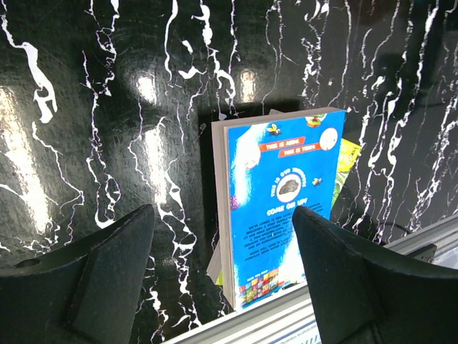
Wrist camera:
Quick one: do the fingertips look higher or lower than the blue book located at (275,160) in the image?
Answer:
The fingertips are lower in the image.
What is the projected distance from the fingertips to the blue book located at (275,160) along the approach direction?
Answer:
I'd say 9.0 centimetres.
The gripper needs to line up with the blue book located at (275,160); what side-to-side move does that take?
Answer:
It comes to 4.2 centimetres to the right.
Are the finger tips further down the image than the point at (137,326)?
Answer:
No.
